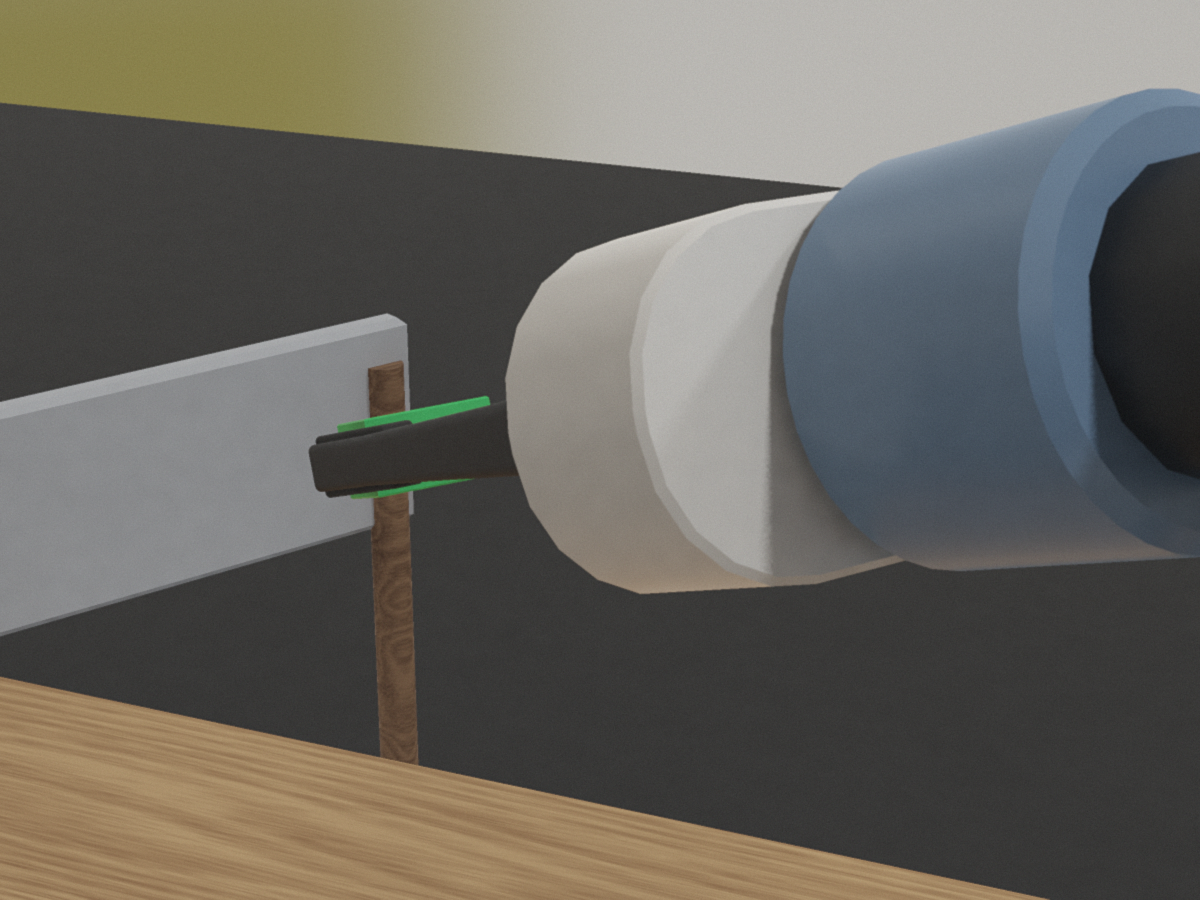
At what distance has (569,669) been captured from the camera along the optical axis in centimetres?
313.4

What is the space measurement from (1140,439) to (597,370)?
0.255ft

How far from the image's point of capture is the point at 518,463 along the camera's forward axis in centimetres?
36.7

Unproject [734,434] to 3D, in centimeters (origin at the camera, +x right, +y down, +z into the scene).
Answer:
(1.9, -0.2, 34.8)

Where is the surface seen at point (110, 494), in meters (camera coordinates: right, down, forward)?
(-0.320, 0.029, 1.596)

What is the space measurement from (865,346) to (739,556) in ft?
0.117

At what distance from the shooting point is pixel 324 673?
3128mm

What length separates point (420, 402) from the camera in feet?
13.485

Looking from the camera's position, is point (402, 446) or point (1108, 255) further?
point (402, 446)

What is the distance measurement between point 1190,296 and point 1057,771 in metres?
2.639

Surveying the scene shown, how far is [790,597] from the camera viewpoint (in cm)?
334.3

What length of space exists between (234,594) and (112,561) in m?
1.768

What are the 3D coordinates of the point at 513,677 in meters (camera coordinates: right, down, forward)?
(-0.110, 0.290, 3.113)

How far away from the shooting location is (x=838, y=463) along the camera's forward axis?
34.6cm

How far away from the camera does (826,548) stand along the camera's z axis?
355 mm

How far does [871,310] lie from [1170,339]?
47 mm

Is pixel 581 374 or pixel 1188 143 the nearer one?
pixel 1188 143

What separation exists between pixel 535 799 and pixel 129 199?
4.607 metres

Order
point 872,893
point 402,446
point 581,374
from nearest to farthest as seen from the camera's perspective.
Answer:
point 581,374 < point 402,446 < point 872,893

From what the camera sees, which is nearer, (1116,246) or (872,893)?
(1116,246)

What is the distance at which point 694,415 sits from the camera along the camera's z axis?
0.344 m

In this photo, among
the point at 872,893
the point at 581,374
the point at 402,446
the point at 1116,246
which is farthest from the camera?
the point at 872,893

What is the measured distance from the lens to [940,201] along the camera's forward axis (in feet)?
1.085
